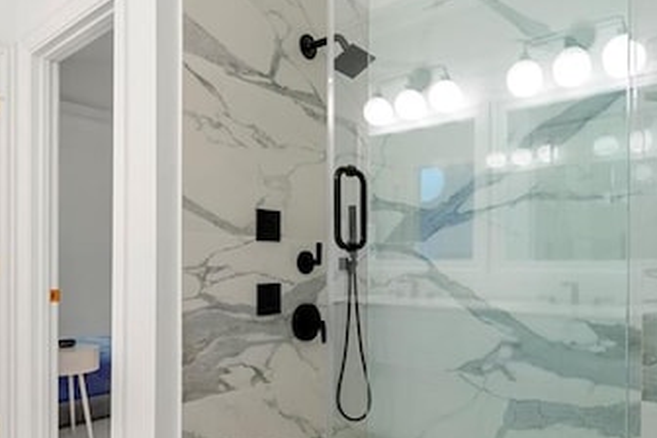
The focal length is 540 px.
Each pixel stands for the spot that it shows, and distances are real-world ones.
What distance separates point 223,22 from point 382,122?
0.69 meters

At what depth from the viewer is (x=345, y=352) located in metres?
2.05

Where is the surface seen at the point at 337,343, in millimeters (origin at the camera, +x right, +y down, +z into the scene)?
(34, 488, 2047)

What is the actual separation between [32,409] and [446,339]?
1878 mm

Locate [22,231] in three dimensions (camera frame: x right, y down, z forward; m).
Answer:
(-1.39, 0.07, 2.46)

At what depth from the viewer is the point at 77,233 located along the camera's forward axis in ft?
14.7

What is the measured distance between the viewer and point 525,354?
6.26 feet

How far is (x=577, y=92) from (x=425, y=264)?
2.63 ft

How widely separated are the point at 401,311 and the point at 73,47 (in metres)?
1.80

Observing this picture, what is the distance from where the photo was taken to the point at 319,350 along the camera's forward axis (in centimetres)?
234

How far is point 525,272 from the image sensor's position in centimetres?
193

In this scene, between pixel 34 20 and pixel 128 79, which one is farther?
pixel 34 20

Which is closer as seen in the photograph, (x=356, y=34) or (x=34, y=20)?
(x=356, y=34)

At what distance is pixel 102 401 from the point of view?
3569mm

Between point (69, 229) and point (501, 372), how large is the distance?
3.73 meters

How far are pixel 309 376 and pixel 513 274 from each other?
95 centimetres

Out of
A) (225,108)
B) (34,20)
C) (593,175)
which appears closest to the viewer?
(593,175)

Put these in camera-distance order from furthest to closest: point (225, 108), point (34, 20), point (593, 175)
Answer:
point (34, 20), point (225, 108), point (593, 175)

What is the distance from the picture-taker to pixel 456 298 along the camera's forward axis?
6.83 feet

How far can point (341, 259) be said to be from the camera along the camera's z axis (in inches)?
79.2

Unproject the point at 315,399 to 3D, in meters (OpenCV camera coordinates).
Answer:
(-0.06, 0.80, 2.30)

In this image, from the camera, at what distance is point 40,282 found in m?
2.44

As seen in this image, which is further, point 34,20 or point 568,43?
point 34,20
